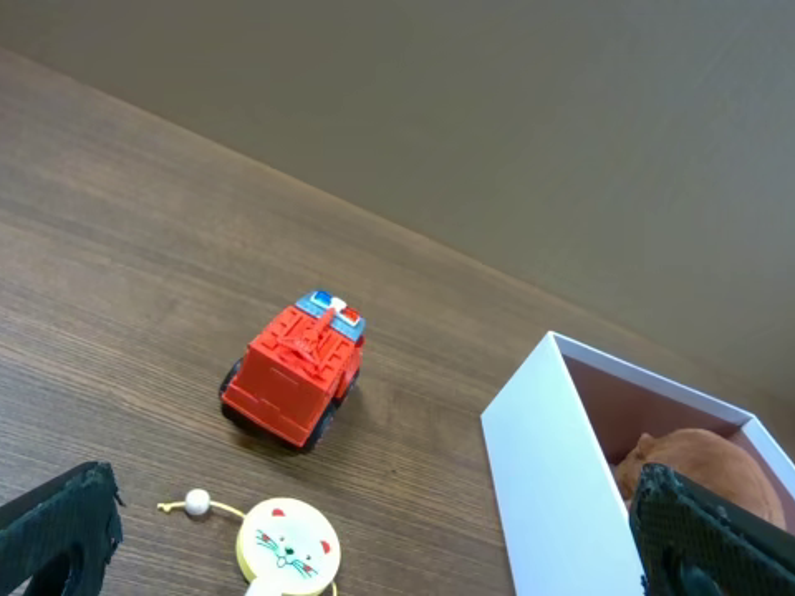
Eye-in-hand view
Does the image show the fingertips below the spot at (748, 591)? No.
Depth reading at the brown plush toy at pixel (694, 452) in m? The brown plush toy at pixel (694, 452) sits about 0.35m away.
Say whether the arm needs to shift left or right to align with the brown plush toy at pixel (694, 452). Right!
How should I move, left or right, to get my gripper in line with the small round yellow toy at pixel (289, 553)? It's left for the small round yellow toy at pixel (289, 553).
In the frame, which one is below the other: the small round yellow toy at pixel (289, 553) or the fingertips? In the frame, the small round yellow toy at pixel (289, 553) is below the fingertips.
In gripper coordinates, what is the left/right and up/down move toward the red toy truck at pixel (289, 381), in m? Aligning the claw with the red toy truck at pixel (289, 381) in the gripper frame takes 0.04m to the left and 0.08m down.
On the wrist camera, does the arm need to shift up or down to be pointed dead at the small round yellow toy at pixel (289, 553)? Shift down, then it points at the small round yellow toy at pixel (289, 553).
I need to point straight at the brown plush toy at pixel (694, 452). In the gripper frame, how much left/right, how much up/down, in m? In the tool frame, pointing the fingers straight at the brown plush toy at pixel (694, 452) calls for a shift of 0.21m to the right and 0.17m down.
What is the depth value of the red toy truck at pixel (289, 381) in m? It's about 0.27m away.
